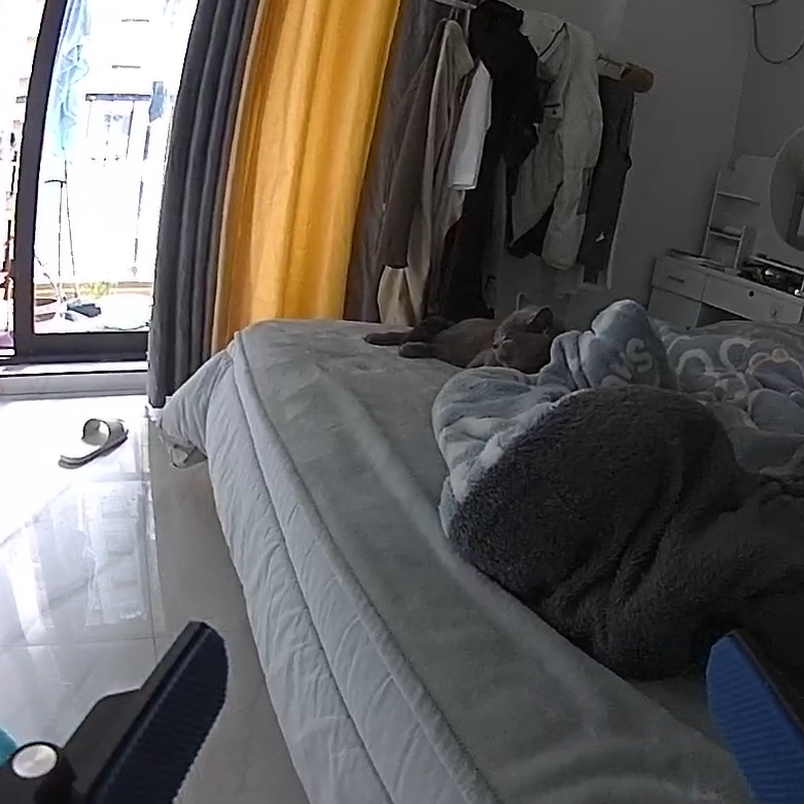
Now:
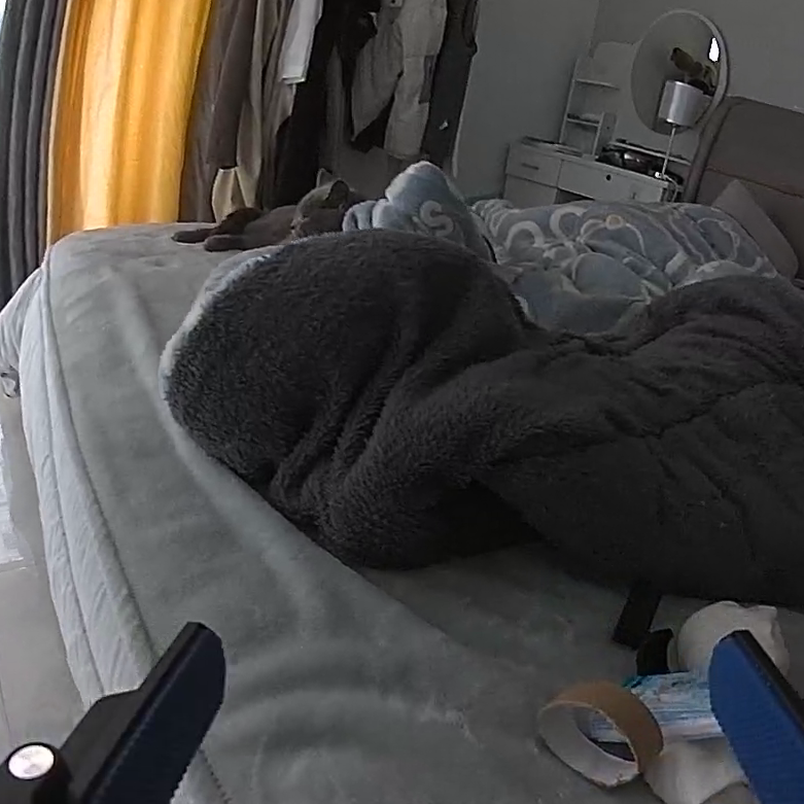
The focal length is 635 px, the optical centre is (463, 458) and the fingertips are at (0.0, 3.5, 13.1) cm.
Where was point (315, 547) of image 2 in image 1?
[590, 659]
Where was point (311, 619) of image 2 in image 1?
[594, 719]
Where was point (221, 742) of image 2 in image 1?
out of view
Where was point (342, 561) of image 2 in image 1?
[614, 672]
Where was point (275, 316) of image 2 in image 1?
[573, 464]
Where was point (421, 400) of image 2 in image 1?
[693, 545]
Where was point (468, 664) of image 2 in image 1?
[721, 756]
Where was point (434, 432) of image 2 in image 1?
[708, 573]
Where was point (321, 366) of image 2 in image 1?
[609, 510]
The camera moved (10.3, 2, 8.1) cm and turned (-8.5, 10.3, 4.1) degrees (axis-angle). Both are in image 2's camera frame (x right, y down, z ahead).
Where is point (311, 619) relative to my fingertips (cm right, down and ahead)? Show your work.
Same point in image 1: (594, 719)
Lens distortion: too large to triangulate
Depth by eye ≈ 31.8 cm
Right of the camera ≈ -8.0 cm
Down from the camera ≈ 8.4 cm
Offset = (right, down, depth) - fingertips = (-8.0, 8.4, 31.8) - (0.0, 3.5, 13.1) = (-8.0, 4.9, 18.7) cm
Between the fingers? no
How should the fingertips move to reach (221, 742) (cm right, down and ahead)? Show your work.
Same point in image 1: out of view, so can't triangulate
Depth by eye ≈ 24.9 cm
Right of the camera ≈ -10.9 cm
Down from the camera ≈ 12.8 cm
Offset = (right, down, depth) - fingertips = (-10.9, 12.8, 24.9) - (0.0, 3.5, 13.1) = (-10.9, 9.3, 11.8) cm
Between the fingers? no
